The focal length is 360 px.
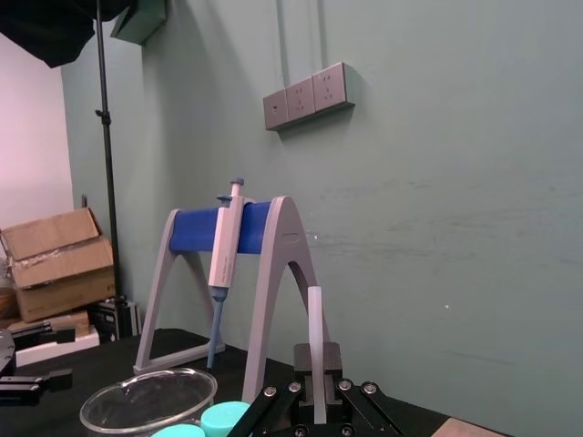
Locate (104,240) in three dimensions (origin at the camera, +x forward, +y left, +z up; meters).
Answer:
(1.767, 0.945, -0.082)

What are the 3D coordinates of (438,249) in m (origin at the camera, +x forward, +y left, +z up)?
(0.686, -0.275, -0.049)

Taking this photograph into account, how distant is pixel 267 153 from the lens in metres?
1.009

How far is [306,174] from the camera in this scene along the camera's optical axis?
2.988 ft

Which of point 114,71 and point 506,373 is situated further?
point 114,71

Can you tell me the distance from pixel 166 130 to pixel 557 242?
1323 millimetres

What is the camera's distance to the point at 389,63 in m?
0.733

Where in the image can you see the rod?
[316,328]

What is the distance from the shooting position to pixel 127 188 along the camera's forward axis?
1736 millimetres

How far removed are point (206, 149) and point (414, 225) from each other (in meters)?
0.784

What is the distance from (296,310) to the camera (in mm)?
964

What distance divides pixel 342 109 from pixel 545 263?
50.4 cm

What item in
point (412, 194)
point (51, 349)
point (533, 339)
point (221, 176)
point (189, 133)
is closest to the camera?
point (533, 339)

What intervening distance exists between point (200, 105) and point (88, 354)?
85.5cm

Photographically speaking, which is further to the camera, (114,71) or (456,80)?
(114,71)

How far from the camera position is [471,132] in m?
0.632

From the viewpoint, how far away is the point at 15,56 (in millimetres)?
2312

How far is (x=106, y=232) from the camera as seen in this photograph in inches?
80.27
